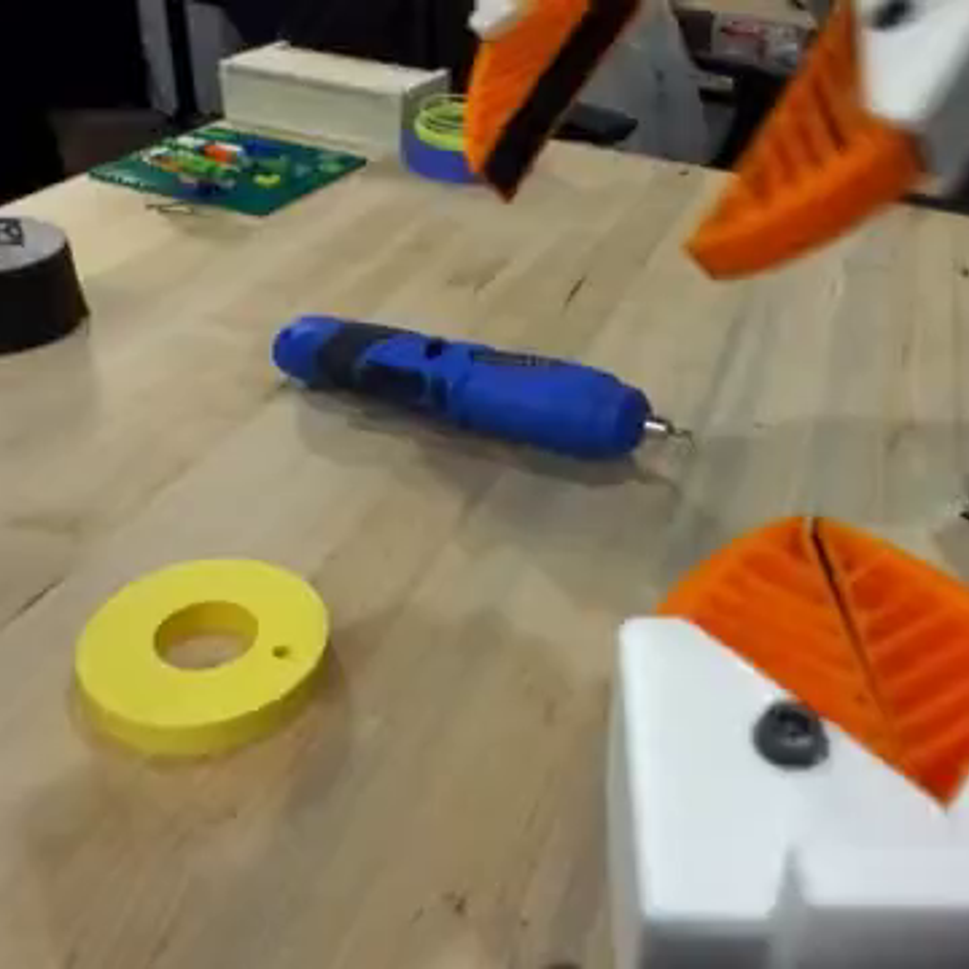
Q: gripper aperture needed for the blue screwdriver? Answer in cm. Just the number.
A: 4.3
Q: Report the longest visible dimension of the blue screwdriver. Answer in cm. Just the number.
A: 21.7
Q: Depth reading at the blue screwdriver? Answer in cm. Just the number.
A: 49.9
